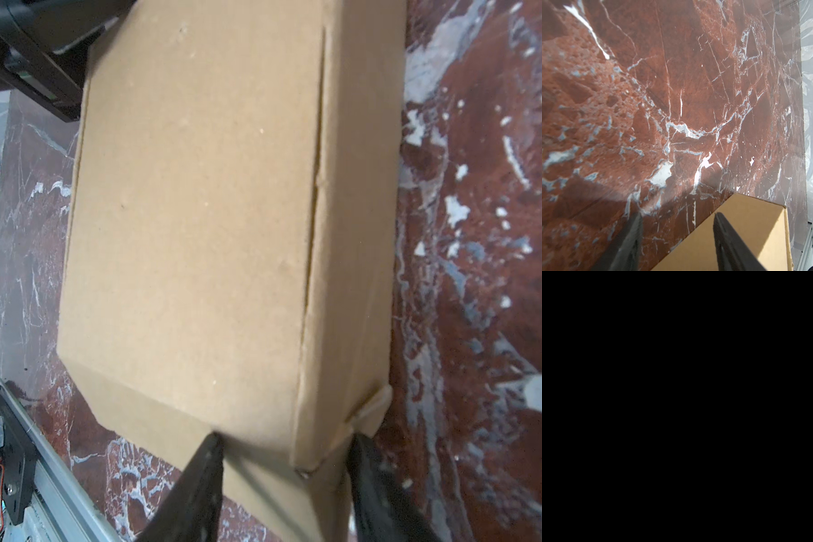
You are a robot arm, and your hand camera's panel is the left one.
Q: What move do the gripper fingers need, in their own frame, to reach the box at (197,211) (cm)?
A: left 2.6, up 6.0 and forward 3.5
